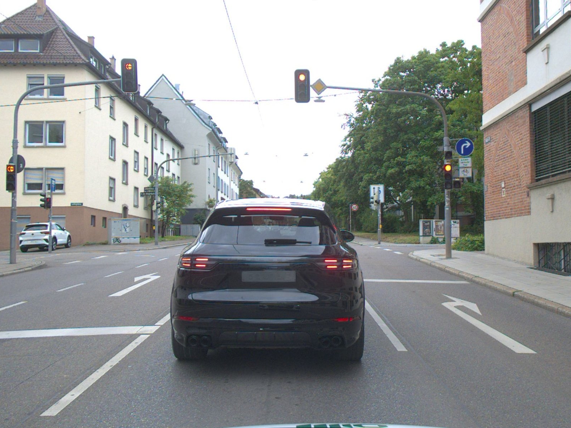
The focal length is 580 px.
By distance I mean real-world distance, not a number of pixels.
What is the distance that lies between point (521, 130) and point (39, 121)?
102 ft

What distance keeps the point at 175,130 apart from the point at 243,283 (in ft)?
217

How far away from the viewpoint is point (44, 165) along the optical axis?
123ft

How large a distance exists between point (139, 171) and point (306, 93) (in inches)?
1316

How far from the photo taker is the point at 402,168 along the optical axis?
138 ft

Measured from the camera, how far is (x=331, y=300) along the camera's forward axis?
5.28m

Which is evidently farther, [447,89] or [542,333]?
[447,89]

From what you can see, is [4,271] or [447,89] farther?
[447,89]

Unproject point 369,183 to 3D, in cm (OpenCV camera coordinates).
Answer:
(640, -218, 4368)

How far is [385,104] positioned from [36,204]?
25038 millimetres

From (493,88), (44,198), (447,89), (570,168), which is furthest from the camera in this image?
(447,89)

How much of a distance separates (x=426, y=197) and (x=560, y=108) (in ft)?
87.1

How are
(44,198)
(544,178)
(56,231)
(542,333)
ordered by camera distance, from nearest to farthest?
(542,333), (544,178), (56,231), (44,198)

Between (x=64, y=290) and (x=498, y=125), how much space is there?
1369cm

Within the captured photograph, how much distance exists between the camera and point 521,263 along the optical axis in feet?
53.4

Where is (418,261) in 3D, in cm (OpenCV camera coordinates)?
(453, 156, 1947)

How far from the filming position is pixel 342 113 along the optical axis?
5534 cm

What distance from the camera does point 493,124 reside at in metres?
18.8

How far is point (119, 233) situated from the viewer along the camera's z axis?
126 feet

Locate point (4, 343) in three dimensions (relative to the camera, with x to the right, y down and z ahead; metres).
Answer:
(-3.41, 1.50, 7.18)

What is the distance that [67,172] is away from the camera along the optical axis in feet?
123

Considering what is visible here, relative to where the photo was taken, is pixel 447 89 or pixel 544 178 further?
pixel 447 89

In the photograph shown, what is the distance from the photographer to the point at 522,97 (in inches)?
646
